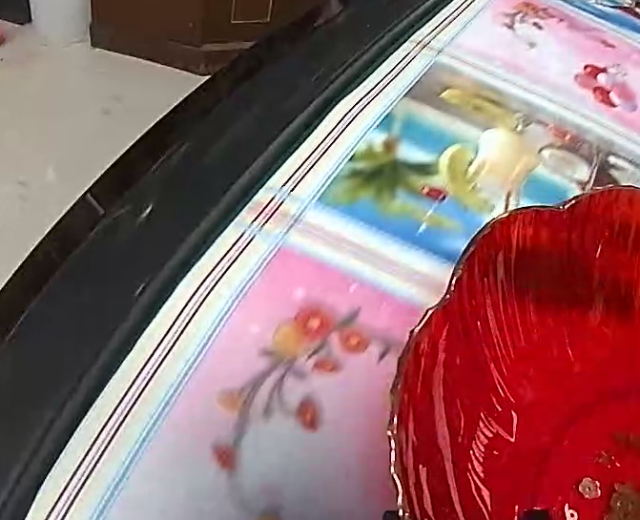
the spot at (x=556, y=199) depth estimate:
0.22m
the spot at (x=610, y=301) depth:
0.16m
depth of the spot at (x=118, y=423):
0.15m
lens-to-spot at (x=220, y=426) distance:
0.15m
depth reading for the spot at (x=342, y=82):
0.25m
